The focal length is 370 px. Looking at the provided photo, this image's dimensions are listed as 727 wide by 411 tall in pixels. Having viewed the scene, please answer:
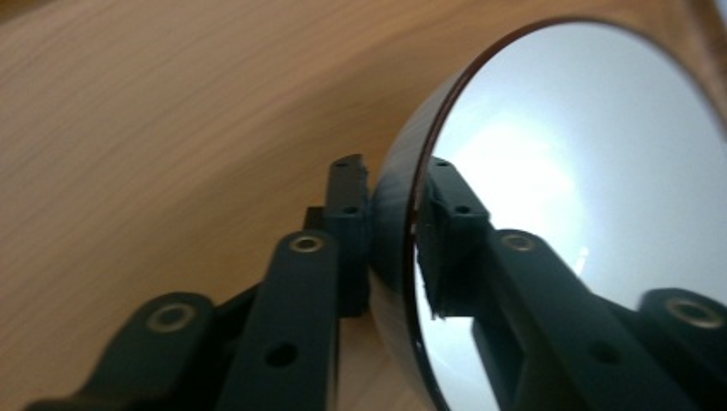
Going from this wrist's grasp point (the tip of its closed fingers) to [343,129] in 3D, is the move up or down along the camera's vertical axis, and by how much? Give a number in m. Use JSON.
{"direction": "up", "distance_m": 0.023}

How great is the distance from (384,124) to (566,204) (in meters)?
0.08

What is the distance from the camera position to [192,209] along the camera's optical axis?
11.8 centimetres

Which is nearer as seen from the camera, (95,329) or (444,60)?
(95,329)

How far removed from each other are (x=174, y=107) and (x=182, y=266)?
0.05m

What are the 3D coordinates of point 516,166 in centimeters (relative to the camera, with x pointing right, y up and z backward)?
(6.1, 1.6, -14.9)

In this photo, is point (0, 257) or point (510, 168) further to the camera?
point (510, 168)

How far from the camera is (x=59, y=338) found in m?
0.10

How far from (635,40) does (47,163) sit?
0.17 m

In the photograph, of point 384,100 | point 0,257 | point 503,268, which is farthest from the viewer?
point 384,100

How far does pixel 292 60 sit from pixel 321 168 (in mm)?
39

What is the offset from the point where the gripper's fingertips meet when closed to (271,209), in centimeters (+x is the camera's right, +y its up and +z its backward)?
(-3.6, -0.6, -1.9)

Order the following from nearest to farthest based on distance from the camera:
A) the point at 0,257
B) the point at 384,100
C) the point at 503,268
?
the point at 503,268, the point at 0,257, the point at 384,100

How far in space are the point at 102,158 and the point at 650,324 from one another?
139 millimetres

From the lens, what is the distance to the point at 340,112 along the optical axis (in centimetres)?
13.6

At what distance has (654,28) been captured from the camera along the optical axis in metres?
0.20

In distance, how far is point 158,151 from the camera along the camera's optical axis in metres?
0.12

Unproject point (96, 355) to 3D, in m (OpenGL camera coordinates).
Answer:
(-0.078, -0.044, -0.108)

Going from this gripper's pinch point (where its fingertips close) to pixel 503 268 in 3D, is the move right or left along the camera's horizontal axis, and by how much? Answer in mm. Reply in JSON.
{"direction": "right", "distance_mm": 21}

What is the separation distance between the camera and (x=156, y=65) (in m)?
0.12

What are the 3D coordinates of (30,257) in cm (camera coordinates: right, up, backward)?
(-9.4, -1.5, -10.4)

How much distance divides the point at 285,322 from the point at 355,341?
8.3 cm

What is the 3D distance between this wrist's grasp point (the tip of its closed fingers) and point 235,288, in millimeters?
58

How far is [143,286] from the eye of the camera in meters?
0.11

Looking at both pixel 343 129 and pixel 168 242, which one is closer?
pixel 168 242

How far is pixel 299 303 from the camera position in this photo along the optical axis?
0.200 feet

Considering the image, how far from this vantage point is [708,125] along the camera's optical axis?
11.2 centimetres
